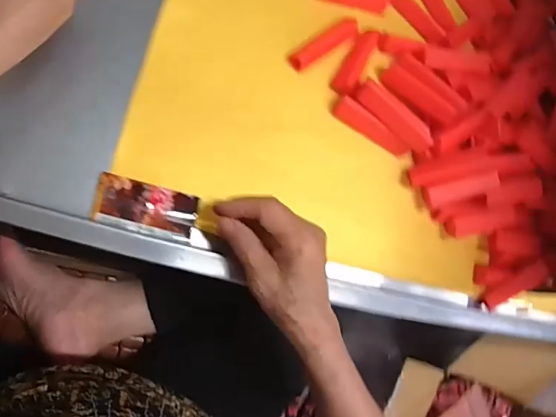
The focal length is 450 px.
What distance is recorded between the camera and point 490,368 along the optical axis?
79.8cm

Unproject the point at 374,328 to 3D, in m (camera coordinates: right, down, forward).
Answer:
(0.175, 0.209, 0.770)

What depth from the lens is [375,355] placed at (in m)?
0.78

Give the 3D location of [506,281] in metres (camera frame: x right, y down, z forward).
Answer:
(0.256, 0.079, 0.453)

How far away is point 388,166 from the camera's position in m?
0.44

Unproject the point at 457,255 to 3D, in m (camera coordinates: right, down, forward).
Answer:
(0.193, 0.049, 0.455)

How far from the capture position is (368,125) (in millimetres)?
420

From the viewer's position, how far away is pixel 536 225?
18.41 inches

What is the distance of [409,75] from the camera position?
440 mm

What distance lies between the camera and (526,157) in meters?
0.43

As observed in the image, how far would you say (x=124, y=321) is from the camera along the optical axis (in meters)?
0.46

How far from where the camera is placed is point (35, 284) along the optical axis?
1.391ft
